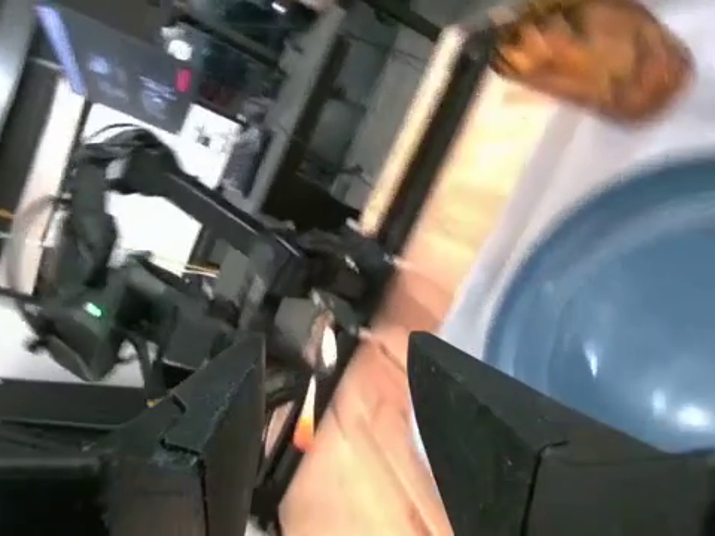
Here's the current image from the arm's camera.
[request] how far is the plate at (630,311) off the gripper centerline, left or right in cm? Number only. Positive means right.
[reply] +21.4
